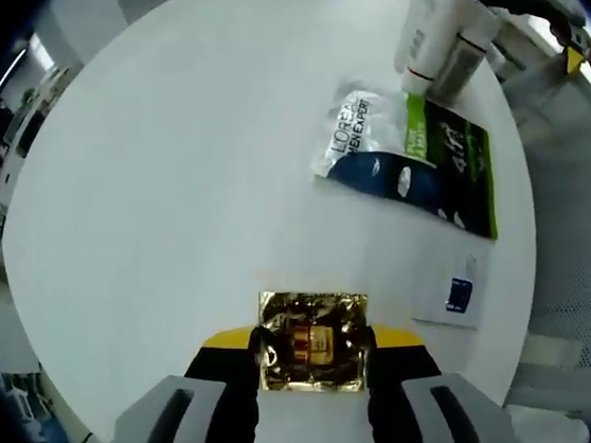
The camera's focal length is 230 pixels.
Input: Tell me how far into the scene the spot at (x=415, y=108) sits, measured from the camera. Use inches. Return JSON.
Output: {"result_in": 6.3}
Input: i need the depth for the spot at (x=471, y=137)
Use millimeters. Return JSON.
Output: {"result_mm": 155}
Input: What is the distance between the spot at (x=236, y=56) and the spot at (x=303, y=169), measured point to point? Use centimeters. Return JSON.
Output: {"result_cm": 18.1}
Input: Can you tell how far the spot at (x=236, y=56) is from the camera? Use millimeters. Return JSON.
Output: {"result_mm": 203}
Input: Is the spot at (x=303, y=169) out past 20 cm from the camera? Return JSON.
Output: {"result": false}
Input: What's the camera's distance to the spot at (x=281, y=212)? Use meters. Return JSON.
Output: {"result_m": 0.143}
